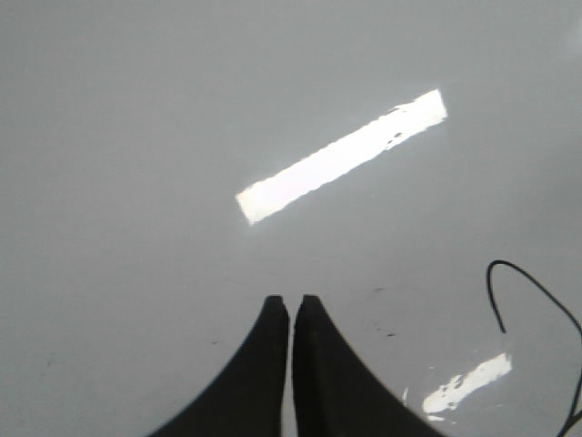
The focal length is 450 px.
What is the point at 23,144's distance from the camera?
0.357m

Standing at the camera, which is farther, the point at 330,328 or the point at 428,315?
the point at 428,315

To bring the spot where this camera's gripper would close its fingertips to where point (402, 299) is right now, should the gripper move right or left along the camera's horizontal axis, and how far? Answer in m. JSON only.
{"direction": "right", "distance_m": 0.072}

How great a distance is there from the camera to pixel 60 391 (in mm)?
283

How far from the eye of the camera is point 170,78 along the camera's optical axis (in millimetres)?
378

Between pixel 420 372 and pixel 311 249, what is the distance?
10.2cm

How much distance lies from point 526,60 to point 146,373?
36.6 centimetres

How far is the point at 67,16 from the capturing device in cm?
41.0

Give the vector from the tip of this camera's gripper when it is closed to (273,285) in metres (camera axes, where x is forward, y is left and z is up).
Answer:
(0.185, 0.012, -0.024)

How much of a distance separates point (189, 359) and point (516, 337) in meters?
0.204

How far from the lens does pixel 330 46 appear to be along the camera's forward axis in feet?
1.257

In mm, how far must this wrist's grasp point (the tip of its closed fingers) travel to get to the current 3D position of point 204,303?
195

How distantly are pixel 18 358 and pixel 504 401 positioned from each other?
302mm

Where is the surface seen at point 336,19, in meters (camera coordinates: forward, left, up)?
(0.395, -0.040, 0.158)

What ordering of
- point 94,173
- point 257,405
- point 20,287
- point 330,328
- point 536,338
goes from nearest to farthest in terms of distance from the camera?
1. point 257,405
2. point 330,328
3. point 536,338
4. point 20,287
5. point 94,173

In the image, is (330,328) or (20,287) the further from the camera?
(20,287)

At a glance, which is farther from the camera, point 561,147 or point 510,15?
point 510,15

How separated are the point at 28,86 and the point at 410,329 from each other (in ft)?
1.172

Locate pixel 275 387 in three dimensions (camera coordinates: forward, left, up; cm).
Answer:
(7.4, 0.3, -3.1)

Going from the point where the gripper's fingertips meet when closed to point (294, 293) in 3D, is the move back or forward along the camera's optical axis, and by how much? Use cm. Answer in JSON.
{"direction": "forward", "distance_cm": 18.2}

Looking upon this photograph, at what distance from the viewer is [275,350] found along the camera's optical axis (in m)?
0.086

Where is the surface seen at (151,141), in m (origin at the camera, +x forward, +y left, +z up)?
(0.353, 0.110, 0.046)

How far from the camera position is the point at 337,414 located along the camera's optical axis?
0.066m

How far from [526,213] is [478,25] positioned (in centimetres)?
17.2

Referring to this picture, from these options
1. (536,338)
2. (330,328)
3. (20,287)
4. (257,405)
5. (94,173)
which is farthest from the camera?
(94,173)

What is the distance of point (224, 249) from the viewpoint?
314mm

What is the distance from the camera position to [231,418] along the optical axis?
0.065 m
